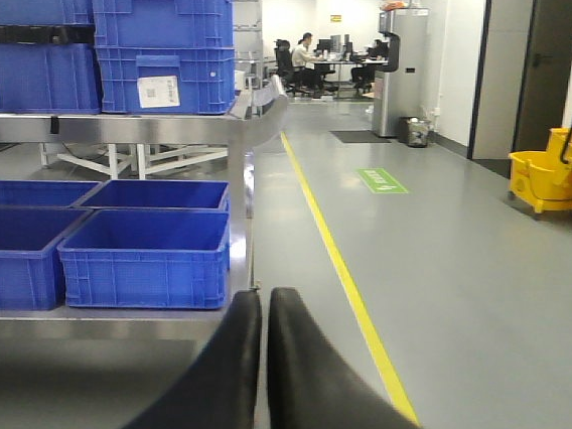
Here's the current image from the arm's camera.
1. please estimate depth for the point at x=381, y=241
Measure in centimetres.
280.3
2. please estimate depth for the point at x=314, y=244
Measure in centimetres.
271.2
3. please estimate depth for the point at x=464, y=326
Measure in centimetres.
194.6
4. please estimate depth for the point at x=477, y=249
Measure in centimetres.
268.3
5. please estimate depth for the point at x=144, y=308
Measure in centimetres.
105.7
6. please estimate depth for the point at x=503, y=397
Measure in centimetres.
157.8
